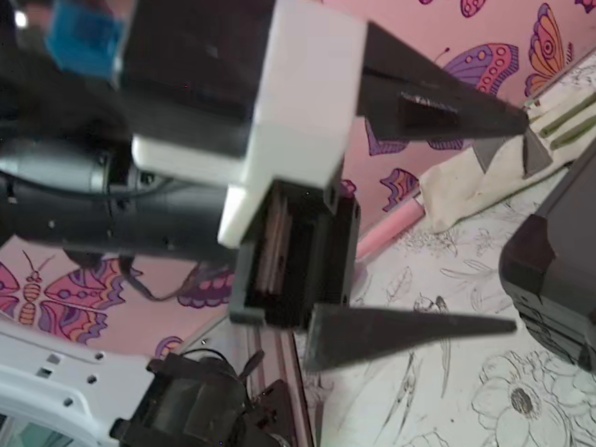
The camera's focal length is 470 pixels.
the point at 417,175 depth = 71 cm
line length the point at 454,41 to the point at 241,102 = 63 cm
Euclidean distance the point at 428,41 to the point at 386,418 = 47 cm
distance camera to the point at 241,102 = 10 cm
